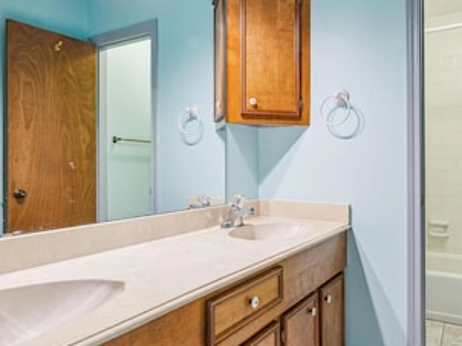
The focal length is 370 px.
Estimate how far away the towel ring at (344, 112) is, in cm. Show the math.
Opposite edges: (327, 96), (355, 137)
Actual size ≈ 25.9 cm
Size in pixels = √((355 − 327)² + (137 − 96)²) = 50 px
Depth = focal length × actual size / size in pixels = 370 × 25.9 / 50 = 191.7 cm
